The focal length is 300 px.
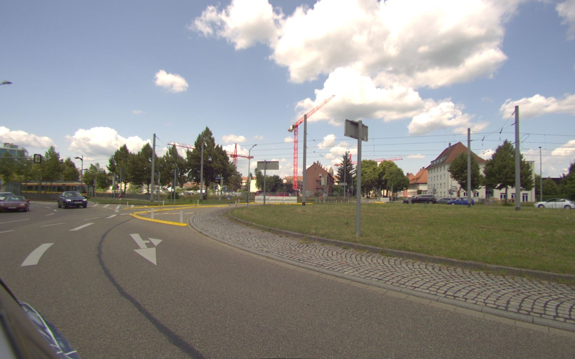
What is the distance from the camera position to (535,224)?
36.2 feet

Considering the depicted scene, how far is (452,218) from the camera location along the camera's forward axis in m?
12.6

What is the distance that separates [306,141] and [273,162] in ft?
13.2

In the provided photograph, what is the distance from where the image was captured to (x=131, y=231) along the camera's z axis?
1117 cm

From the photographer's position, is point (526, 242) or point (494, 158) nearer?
point (526, 242)

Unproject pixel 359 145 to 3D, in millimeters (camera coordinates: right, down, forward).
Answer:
(2147, -912, 8435)

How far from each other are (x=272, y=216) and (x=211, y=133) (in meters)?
52.3

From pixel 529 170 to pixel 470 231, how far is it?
59095 millimetres

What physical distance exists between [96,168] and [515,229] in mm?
71475

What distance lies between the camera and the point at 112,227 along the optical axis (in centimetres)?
1219

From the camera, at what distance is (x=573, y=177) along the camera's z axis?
54935 millimetres

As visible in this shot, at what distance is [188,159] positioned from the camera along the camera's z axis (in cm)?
6056

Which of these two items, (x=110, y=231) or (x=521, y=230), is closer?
(x=521, y=230)

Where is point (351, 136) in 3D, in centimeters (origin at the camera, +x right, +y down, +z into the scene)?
(190, -113, 826)

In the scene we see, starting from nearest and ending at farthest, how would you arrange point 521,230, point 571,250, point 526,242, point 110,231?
point 571,250 → point 526,242 → point 521,230 → point 110,231

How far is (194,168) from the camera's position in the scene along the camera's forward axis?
61.0 m

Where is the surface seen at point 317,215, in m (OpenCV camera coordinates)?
(1.69, 1.76, 14.52)

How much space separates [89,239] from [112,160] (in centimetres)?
7739

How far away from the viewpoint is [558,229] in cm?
939

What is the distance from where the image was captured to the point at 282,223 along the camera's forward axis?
11406mm

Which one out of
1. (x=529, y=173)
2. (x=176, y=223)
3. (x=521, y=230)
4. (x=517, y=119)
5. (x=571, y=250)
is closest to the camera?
(x=571, y=250)

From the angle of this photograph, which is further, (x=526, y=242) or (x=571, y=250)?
(x=526, y=242)

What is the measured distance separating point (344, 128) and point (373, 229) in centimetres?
343
